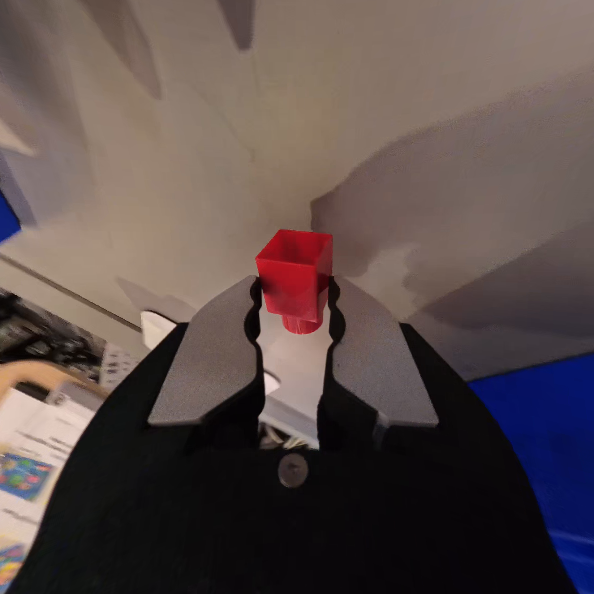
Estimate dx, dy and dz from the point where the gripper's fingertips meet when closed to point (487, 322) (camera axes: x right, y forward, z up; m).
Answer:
(0.134, 0.030, -0.028)

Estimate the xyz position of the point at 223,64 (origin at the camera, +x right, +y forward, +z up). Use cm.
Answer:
(-3.5, 11.8, 11.0)

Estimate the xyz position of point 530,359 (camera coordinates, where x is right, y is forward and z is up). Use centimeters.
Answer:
(17.3, 18.5, -4.6)

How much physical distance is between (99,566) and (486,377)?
264 millimetres

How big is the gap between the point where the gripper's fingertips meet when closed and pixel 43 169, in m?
0.245

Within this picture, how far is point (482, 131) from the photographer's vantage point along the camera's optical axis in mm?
105

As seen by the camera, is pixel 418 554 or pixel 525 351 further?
pixel 525 351

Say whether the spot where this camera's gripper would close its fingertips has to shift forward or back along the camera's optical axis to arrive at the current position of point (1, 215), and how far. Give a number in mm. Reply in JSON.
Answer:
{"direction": "forward", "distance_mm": 121}

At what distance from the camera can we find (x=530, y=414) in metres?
0.167

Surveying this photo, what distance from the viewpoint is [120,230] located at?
0.779ft

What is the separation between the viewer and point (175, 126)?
147 millimetres

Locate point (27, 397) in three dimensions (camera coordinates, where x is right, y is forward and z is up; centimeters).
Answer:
(-26.3, 24.3, -9.8)

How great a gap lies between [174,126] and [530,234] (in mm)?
204

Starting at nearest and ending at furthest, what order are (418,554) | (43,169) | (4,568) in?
(418,554)
(43,169)
(4,568)

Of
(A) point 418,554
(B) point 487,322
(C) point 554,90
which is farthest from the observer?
(B) point 487,322

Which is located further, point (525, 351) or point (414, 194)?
point (525, 351)

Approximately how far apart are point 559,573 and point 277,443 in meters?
2.250

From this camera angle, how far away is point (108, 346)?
2.029m

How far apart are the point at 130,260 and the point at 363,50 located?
274mm

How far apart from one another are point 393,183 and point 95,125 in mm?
195

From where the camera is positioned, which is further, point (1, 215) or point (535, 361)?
point (1, 215)

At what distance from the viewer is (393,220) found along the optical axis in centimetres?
14.4

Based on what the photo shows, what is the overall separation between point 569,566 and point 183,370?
1.386 ft

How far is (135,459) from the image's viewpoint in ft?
0.177

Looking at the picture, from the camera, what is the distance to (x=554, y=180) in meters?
0.108

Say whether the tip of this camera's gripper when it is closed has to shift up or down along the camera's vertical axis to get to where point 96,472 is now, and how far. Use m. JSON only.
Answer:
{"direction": "down", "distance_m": 0.046}

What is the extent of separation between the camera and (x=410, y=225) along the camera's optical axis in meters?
0.143
